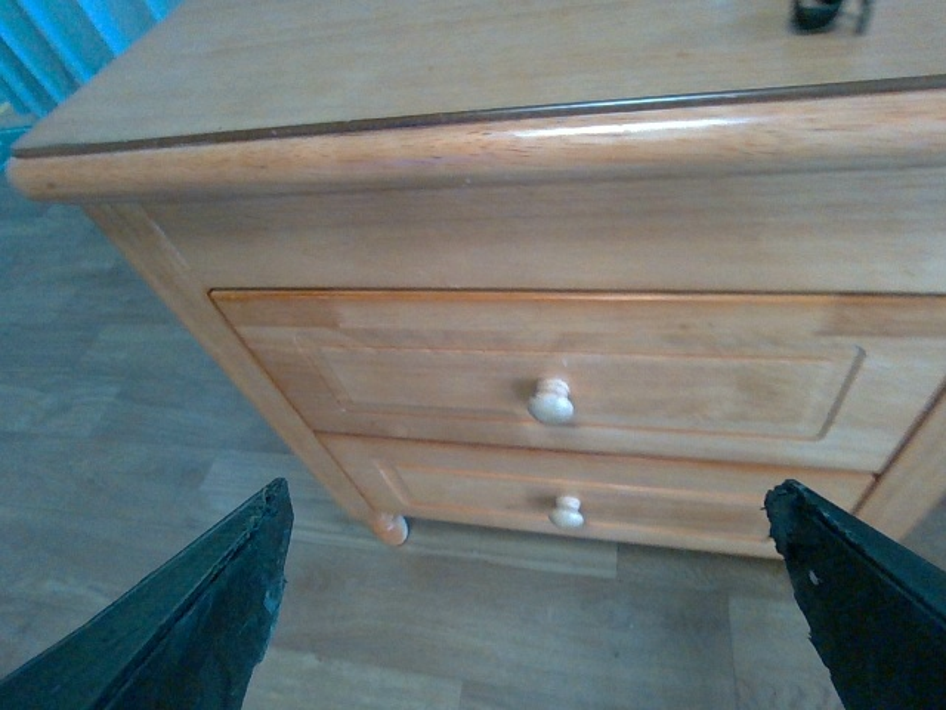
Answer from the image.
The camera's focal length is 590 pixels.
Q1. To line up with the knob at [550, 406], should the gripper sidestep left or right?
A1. Right

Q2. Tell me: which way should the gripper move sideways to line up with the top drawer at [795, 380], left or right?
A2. Right

